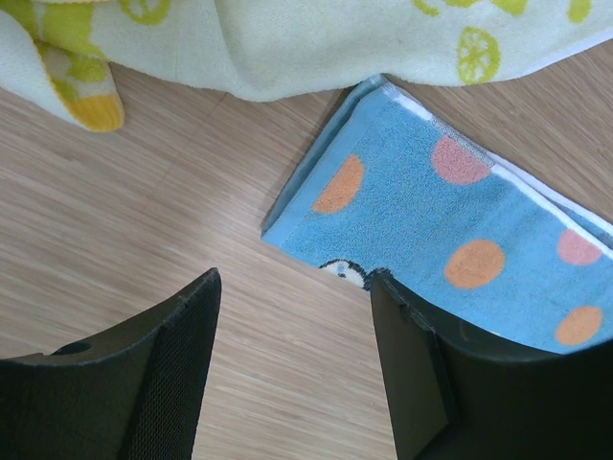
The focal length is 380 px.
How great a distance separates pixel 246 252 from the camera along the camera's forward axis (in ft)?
0.851

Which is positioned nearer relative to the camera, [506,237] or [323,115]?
[323,115]

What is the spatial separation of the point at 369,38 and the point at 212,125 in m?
0.101

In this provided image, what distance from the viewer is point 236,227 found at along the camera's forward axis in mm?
250

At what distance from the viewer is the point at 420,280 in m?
0.281

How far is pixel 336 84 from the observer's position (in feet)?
0.678

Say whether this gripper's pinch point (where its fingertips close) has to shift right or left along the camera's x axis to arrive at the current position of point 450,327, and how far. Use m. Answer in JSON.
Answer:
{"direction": "right", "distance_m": 0.037}

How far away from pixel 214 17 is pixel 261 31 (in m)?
0.026

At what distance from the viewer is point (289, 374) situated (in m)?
0.311

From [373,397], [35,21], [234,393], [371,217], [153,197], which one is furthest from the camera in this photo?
[373,397]

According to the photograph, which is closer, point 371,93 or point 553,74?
point 371,93

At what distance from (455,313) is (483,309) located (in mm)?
24

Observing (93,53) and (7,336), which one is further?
(7,336)

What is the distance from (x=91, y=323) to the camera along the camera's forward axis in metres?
0.265

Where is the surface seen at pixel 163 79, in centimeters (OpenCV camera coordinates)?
(-7.6, -8.1, 19.7)

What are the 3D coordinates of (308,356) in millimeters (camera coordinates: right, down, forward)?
(1, 101, 306)

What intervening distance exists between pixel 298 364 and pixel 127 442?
0.249 metres

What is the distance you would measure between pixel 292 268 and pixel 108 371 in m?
0.210

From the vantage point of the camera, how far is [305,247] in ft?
0.854

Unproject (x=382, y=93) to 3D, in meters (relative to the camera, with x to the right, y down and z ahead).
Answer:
(0.043, -0.080, 0.217)

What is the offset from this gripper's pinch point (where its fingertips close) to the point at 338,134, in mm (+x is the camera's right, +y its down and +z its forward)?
(22, -77, 77)

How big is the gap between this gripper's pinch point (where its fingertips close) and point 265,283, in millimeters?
126

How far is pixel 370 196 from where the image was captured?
252 millimetres

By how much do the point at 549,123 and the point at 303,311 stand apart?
0.217m

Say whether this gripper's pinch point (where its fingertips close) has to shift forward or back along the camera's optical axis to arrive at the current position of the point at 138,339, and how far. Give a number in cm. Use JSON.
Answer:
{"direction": "back", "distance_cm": 6.9}

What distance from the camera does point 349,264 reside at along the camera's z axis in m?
0.271

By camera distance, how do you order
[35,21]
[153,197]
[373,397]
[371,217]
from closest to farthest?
[35,21], [153,197], [371,217], [373,397]
